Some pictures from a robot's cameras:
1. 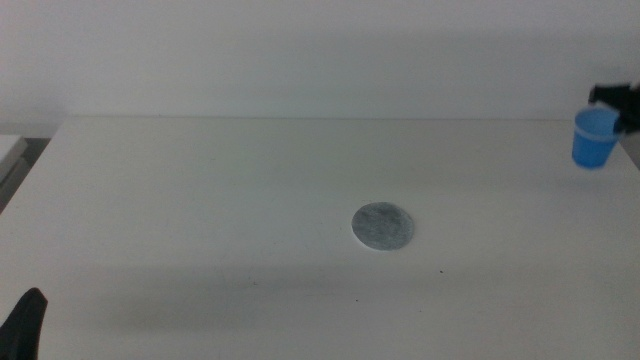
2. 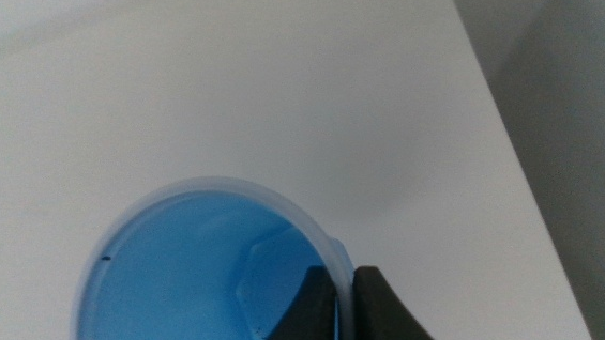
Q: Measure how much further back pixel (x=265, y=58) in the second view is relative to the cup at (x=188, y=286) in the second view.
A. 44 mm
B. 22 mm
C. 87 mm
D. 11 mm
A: C.
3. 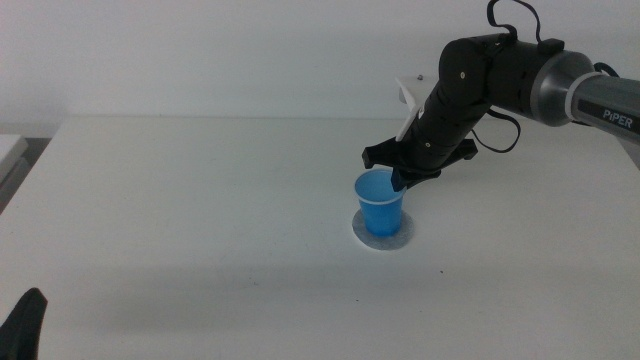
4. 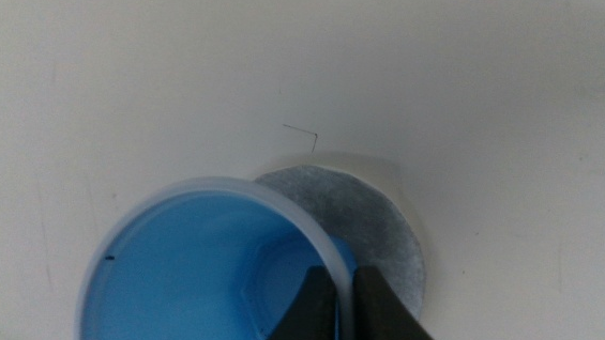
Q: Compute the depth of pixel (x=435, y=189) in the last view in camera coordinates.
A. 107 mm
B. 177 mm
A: B.
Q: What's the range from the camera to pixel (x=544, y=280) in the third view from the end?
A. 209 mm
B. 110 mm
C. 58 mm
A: A.
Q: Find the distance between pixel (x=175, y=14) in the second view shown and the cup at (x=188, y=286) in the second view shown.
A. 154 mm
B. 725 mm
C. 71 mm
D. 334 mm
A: A.
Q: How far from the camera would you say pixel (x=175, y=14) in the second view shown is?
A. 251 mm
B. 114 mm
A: A.
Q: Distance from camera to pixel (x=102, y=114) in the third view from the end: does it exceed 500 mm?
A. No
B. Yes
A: A.
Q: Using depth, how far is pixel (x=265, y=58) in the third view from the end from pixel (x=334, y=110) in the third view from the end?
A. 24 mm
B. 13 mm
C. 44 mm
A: C.
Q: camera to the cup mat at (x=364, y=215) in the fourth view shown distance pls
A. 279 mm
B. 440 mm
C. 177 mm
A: C.
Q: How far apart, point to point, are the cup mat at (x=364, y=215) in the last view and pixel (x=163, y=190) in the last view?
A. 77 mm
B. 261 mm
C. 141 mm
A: A.
